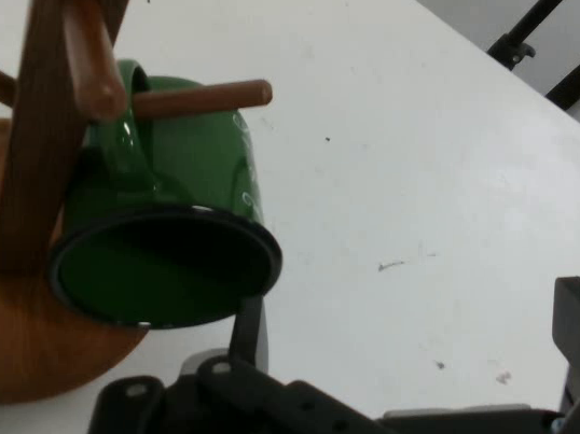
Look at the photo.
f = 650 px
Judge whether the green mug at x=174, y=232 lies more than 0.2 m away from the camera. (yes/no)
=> yes
